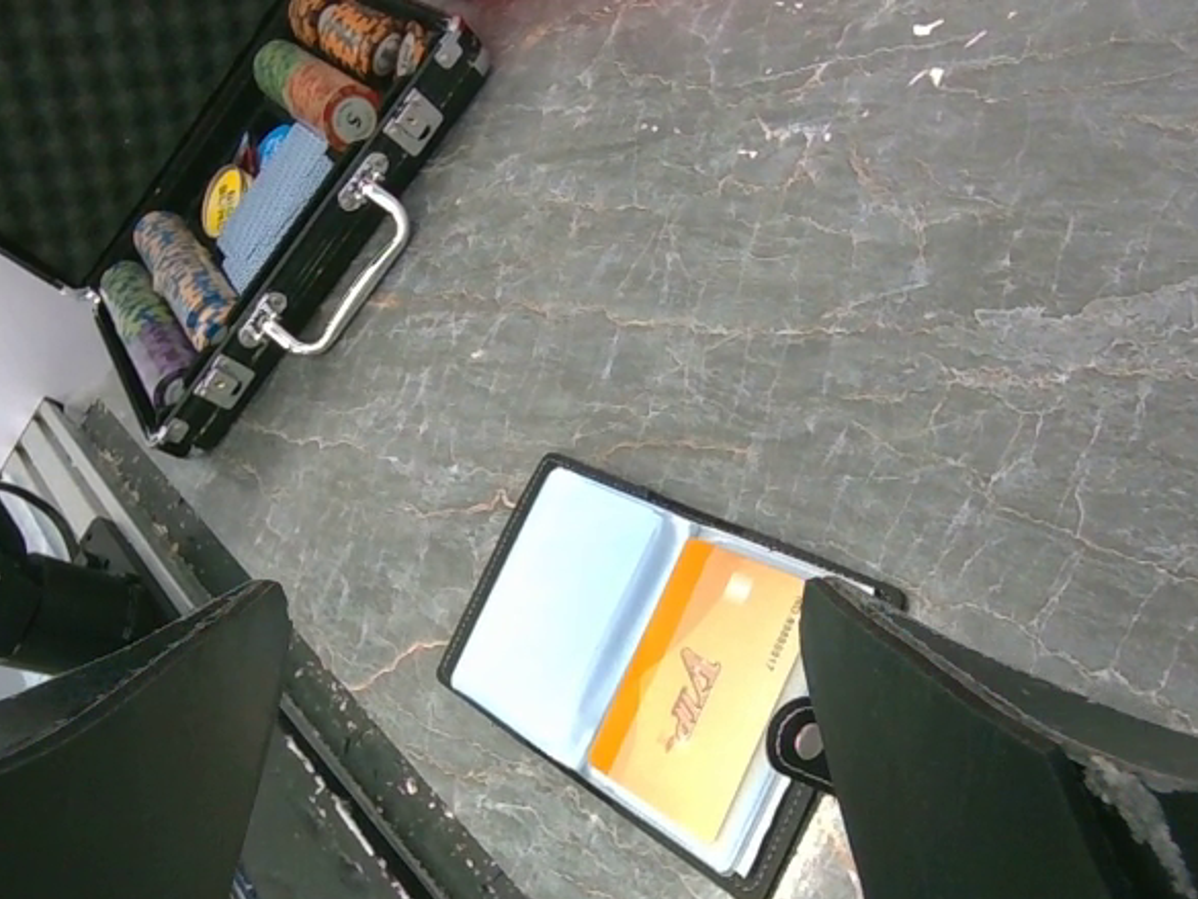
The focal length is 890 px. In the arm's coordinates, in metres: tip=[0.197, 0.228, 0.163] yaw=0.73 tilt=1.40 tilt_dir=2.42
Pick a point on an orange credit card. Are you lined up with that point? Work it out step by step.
Orange credit card: at (678, 738)
Where the gripper would land, going straight down: (846, 744)
Offset right in the image ≈ -0.051 m
Offset up in the image ≈ 0.006 m
Image right, in the arm's axes = (cos(yaw), sin(yaw)) = (cos(0.73), sin(0.73)) = (0.745, 0.667)
Image up, in the arm's axes = (-sin(yaw), cos(yaw)) = (-0.667, 0.745)
Move = offset right × image right + offset up × image up = -0.051 × (0.745, 0.667) + 0.006 × (-0.667, 0.745) = (-0.042, -0.030) m
Goal = tip + move = (0.197, 0.228) + (-0.042, -0.030) = (0.155, 0.198) m
Distance to move = √((-0.042)² + (-0.030)²) = 0.052 m
Lined up (within 0.02 m)? 0.052 ≥ 0.02, so no
